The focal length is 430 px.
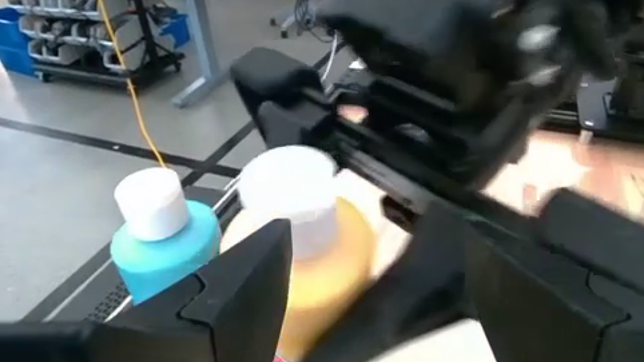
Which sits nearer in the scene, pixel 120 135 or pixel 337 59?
pixel 120 135

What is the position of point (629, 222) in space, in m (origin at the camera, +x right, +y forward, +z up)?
(0.080, 0.108, -0.011)

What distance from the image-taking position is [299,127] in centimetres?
17.3

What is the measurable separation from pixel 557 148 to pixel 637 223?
413 mm

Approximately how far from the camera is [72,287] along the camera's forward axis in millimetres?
1465

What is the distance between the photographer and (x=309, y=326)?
132 millimetres

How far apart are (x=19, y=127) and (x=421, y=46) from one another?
9.451 ft

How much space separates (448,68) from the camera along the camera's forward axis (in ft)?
0.37

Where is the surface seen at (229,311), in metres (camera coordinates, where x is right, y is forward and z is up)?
(-0.014, 0.067, -0.020)

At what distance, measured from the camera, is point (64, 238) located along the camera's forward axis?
1.67 meters

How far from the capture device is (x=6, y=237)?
5.561 ft

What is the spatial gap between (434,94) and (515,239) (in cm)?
6.5

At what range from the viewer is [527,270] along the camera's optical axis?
0.246ft

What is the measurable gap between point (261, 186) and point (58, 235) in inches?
72.95

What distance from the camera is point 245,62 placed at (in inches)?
7.76

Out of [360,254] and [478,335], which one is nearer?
[360,254]

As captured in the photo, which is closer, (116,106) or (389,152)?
(389,152)

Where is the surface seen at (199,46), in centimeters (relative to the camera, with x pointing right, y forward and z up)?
(-74.4, 264.5, 82.6)

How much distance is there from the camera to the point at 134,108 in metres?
2.53

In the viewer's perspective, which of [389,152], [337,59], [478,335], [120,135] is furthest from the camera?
[337,59]

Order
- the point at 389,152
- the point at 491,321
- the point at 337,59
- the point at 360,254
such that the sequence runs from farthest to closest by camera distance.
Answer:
the point at 337,59 > the point at 389,152 > the point at 360,254 > the point at 491,321

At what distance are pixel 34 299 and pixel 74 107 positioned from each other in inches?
59.70

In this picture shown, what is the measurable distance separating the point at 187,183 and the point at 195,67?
1.35 meters
